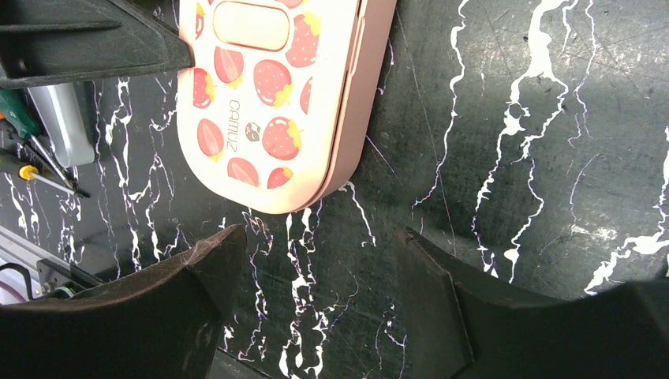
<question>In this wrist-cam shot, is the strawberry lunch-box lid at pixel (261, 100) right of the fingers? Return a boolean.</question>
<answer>False</answer>
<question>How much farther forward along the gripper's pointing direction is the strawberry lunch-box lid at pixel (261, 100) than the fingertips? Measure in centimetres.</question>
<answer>6.5 centimetres</answer>
